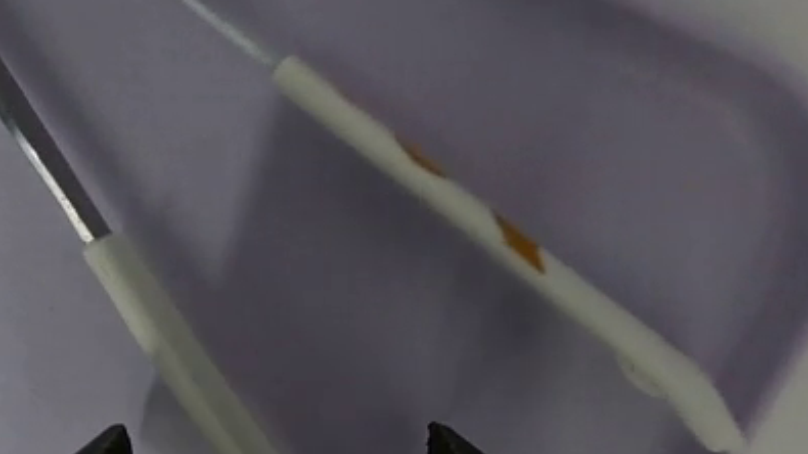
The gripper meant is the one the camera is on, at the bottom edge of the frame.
**How much space is there between your fingertips and the purple tray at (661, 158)?**
about 3.4 inches

